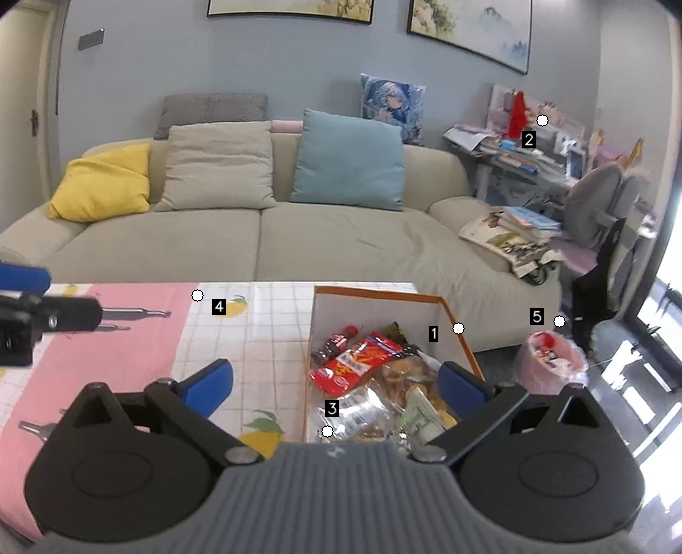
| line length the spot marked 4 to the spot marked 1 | 50.6cm. |
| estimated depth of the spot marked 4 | 62.5cm. |
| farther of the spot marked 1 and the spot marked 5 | The spot marked 5. |
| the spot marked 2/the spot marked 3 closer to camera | The spot marked 3. |
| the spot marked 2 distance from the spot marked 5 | 106.8cm. |
